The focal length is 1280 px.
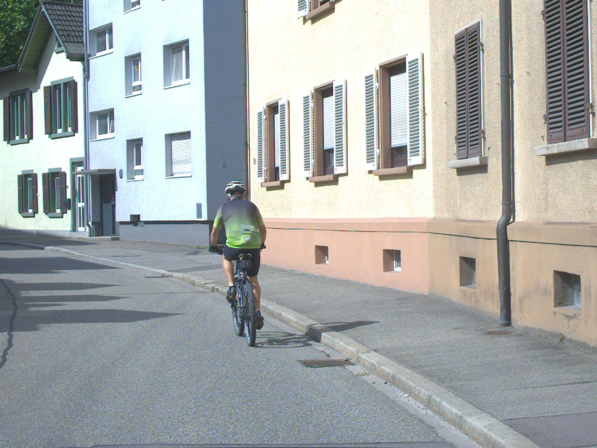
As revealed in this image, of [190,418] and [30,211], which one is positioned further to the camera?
[30,211]

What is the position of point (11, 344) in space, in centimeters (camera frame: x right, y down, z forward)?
(-308, 128, 1371)

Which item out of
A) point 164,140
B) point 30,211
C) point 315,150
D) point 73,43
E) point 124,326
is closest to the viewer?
point 124,326

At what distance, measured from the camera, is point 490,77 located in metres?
14.4

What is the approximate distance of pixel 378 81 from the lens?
19.5 meters

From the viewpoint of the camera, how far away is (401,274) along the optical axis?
18.4 m

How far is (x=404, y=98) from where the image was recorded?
62.1 ft

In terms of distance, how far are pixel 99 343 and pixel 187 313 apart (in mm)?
3688

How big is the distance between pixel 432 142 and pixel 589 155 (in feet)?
19.6

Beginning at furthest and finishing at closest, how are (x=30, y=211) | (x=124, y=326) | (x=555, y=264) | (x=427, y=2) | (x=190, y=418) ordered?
1. (x=30, y=211)
2. (x=427, y=2)
3. (x=124, y=326)
4. (x=555, y=264)
5. (x=190, y=418)

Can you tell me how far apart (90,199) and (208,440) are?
3994 centimetres

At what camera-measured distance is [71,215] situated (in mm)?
48543

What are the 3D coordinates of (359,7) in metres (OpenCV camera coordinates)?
(0.98, -3.44, 20.43)

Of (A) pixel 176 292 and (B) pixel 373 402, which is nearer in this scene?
(B) pixel 373 402

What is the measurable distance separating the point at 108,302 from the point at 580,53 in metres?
10.1

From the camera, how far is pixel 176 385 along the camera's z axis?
420 inches

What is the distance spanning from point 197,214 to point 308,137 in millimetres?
16197

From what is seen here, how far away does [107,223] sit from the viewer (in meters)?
45.8

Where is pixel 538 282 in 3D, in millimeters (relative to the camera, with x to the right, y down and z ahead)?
(2370, 567, 12628)

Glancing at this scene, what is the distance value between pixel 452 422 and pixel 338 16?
44.0ft

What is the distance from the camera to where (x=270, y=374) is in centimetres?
1150

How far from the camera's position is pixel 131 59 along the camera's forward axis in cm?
4347
